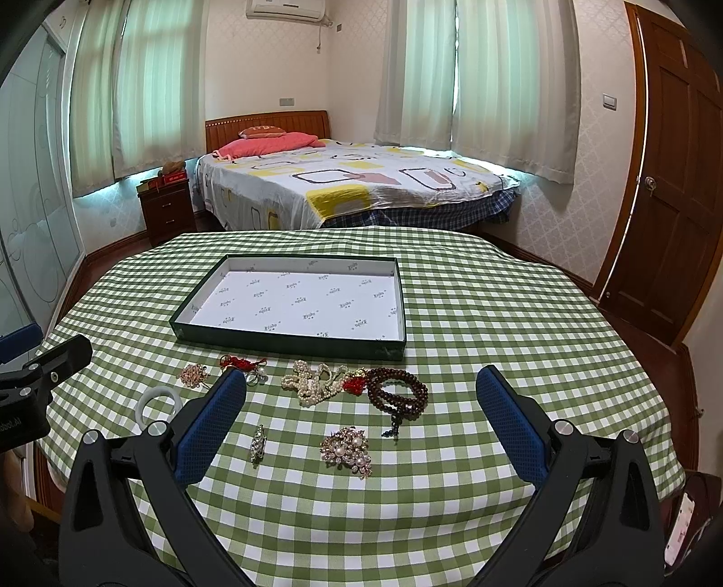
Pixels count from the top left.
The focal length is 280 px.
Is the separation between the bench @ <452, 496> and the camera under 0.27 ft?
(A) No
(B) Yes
(A)
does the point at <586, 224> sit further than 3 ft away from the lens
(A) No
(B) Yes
(B)
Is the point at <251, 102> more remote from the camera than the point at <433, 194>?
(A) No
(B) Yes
(B)
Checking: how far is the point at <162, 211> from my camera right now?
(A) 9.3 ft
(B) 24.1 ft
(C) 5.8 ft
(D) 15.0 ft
(C)
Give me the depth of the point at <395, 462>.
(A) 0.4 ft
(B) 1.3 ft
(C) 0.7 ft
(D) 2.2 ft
(C)
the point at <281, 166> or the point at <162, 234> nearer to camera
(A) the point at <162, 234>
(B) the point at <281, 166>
(B)
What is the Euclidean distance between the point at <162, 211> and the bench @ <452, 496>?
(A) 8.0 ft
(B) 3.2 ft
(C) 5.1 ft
(A)
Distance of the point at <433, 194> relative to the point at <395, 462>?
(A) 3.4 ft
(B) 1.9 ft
(A)
